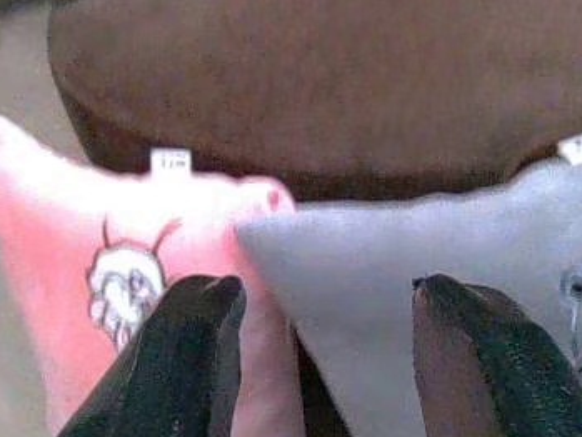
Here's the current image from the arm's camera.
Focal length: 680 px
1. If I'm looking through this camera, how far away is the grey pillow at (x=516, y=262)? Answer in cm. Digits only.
32.9
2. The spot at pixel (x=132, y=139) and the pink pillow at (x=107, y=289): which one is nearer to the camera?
pink pillow at (x=107, y=289)
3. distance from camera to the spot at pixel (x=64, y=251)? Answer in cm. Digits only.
42.6
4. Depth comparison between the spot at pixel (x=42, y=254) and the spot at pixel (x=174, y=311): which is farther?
spot at pixel (x=42, y=254)
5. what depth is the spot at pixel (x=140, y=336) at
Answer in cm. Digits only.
7.8
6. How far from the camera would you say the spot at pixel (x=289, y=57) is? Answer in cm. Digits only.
43.6
